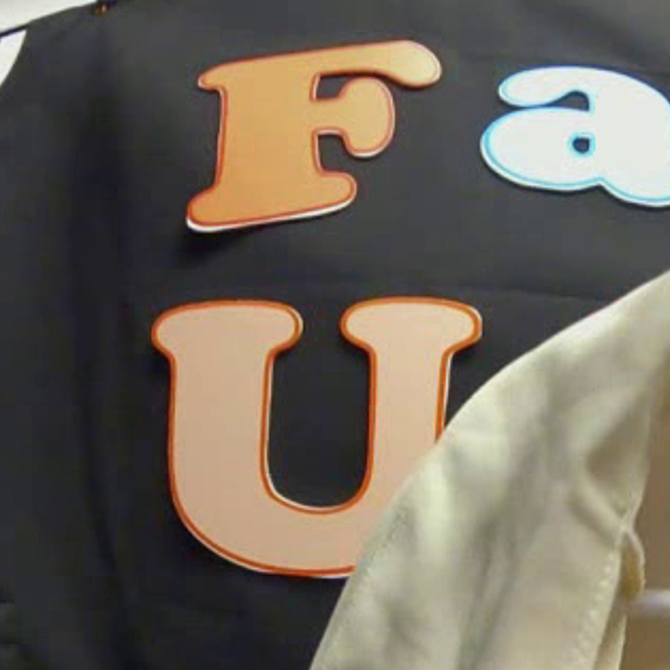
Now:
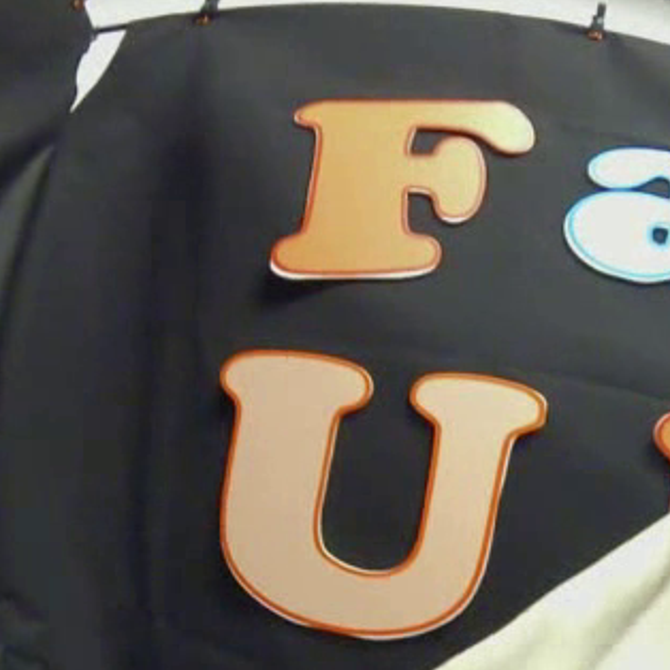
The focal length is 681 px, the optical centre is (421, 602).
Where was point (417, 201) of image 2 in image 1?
[327, 142]
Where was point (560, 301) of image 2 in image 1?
[485, 219]
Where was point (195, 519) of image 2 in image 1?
[147, 481]
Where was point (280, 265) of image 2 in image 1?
[197, 220]
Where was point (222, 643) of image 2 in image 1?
[193, 603]
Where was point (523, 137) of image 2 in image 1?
[429, 70]
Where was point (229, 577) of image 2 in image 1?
[185, 533]
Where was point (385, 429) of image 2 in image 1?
[319, 363]
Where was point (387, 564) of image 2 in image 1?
[340, 498]
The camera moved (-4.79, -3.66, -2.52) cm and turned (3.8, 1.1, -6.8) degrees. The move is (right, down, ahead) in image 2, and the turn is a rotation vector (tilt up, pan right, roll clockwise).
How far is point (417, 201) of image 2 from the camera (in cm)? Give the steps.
Same point in image 1: (327, 142)
Lens distortion: too large to triangulate
Depth by eye ≈ 70.1 cm
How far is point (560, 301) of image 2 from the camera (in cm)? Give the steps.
Same point in image 1: (485, 219)
Lens distortion: too large to triangulate
Depth by eye ≈ 69.8 cm
